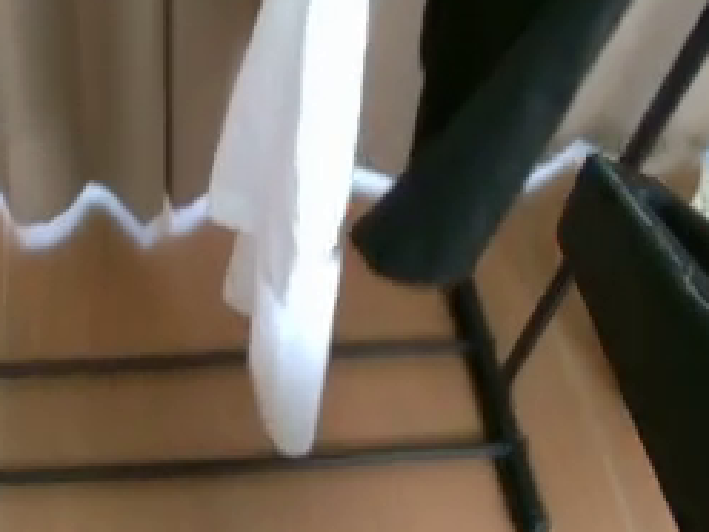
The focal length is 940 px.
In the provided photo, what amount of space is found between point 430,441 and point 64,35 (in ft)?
2.466

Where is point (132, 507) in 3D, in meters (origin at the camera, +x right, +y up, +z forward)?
(-0.299, -0.325, 1.231)

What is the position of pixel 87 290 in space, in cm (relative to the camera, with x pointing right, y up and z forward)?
(-42.2, -3.7, 142.4)

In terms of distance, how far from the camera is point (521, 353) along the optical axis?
1306 millimetres

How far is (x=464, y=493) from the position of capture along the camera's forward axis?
1.323m

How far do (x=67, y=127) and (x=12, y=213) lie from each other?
0.688ft

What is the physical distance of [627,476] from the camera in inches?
54.30

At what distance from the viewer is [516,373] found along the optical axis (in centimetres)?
136.4

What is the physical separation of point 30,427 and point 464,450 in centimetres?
60.6

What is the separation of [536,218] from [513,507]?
20.24 inches

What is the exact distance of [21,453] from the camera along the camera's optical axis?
1247mm

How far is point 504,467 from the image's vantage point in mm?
1344

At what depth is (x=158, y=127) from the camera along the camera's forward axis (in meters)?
1.365

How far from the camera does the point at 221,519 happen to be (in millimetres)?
1241

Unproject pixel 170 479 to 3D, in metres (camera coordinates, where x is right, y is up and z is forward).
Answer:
(-0.254, -0.291, 1.262)

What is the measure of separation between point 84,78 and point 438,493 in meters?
0.752

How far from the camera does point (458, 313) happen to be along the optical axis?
1467 millimetres

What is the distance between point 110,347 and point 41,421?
155mm
